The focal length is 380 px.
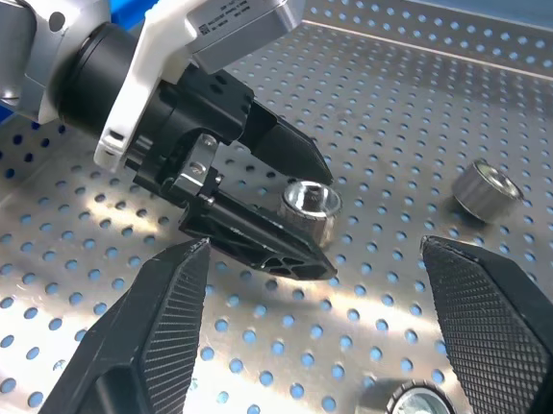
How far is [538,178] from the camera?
0.289 metres

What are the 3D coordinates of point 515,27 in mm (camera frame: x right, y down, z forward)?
(232, -175, 367)

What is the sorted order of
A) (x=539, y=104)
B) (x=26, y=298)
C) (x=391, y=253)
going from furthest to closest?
1. (x=539, y=104)
2. (x=391, y=253)
3. (x=26, y=298)

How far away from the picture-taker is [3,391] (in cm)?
16.6

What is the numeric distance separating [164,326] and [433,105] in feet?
1.089

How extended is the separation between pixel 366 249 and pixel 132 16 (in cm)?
25.0

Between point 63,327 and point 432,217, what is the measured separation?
22.8cm

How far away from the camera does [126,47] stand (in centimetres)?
15.4

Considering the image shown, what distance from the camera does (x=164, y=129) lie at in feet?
0.510

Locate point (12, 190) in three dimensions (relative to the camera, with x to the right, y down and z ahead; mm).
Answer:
(-165, -10, 232)

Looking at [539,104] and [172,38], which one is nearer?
[172,38]

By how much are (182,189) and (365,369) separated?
125 millimetres

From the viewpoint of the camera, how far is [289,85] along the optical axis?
33.7cm

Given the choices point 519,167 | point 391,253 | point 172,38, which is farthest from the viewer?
point 519,167

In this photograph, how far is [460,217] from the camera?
25.7 centimetres

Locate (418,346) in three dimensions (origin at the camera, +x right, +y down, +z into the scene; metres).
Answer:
(0.074, 0.073, 0.197)

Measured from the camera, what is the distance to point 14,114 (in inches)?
8.65

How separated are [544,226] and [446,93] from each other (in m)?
0.154

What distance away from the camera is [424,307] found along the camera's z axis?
21.1 cm

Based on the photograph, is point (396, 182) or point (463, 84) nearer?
point (396, 182)

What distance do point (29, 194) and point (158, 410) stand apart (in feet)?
0.715

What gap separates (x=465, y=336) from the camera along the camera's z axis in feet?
0.271

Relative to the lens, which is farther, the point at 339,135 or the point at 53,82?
the point at 339,135
